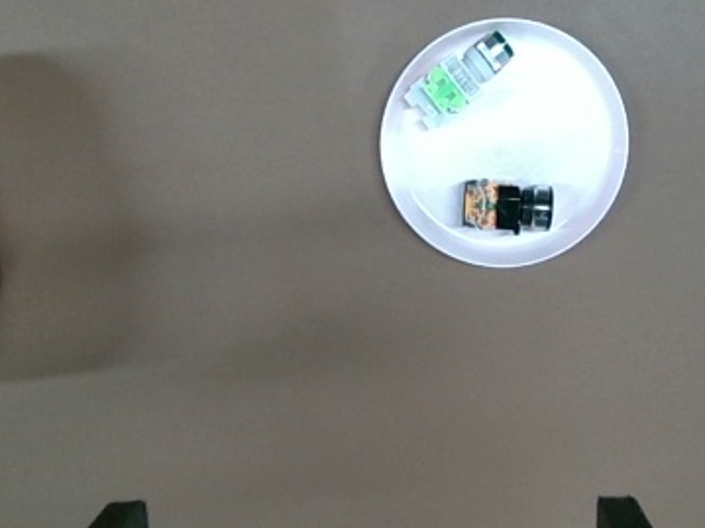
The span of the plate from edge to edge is 184 mm.
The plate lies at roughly 575 mm from the camera.
